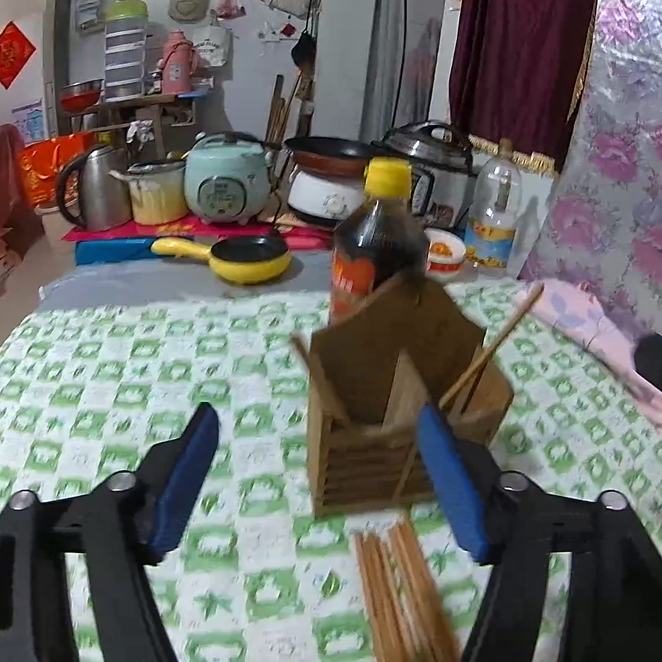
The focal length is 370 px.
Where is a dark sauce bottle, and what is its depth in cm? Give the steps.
Location: (379, 242)
Edge pixels: (334, 238), (427, 241)
Span in pixels = √((427 - 334)² + (241 - 238)²) = 93 px
Actual span ≈ 7.0 cm
Depth = focal length × actual span / span in pixels = 370 × 7.0 / 93 = 27.8 cm
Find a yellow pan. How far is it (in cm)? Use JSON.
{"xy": [239, 259], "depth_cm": 64.5}
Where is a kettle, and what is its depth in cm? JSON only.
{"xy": [102, 196], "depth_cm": 80.1}
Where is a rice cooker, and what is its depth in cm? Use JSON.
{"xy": [226, 169], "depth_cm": 78.1}
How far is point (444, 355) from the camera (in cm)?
28.6
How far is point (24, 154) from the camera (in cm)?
132.0
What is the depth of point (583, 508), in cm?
6.4
